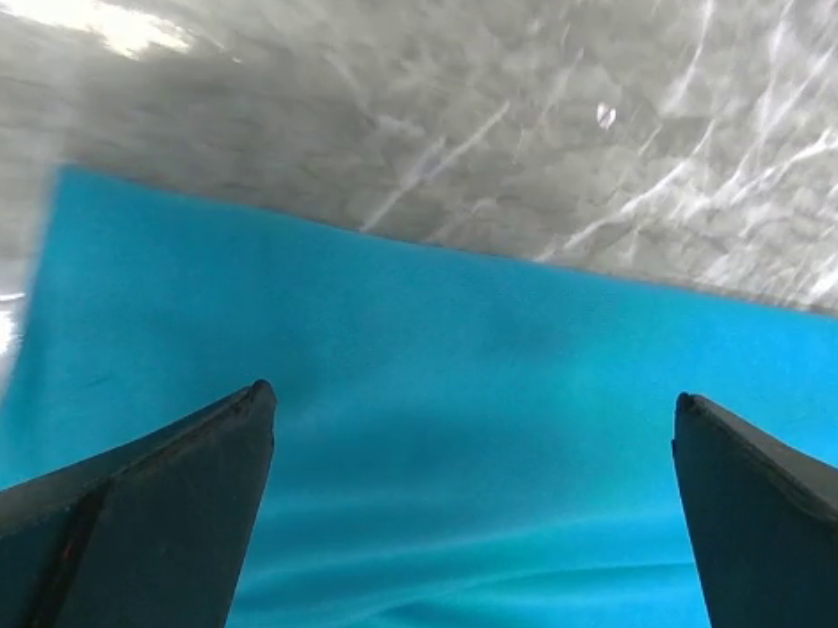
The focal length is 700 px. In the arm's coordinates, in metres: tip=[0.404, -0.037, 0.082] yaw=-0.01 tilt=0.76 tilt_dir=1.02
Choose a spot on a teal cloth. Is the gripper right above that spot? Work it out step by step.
Teal cloth: pixel (467, 426)
Where the gripper would land: (384, 333)
Error right in the picture ≈ 0.026 m
Error up in the picture ≈ -0.033 m
Picture right, in the arm's axes = (cos(yaw), sin(yaw)) = (cos(-0.01), sin(-0.01)) = (1.000, -0.010)
Picture up, in the arm's axes = (-sin(yaw), cos(yaw)) = (0.010, 1.000)
Move = error right × picture right + error up × picture up = 0.026 × (1.000, -0.010) + (-0.033) × (0.010, 1.000) = (0.026, -0.033) m
New position = tip + move = (0.404, -0.037) + (0.026, -0.033) = (0.430, -0.070) m
Distance to move = √(0.026² + (-0.033)²) = 0.042 m
Lined up (within 0.02 m)? 0.042 ≥ 0.02, so no
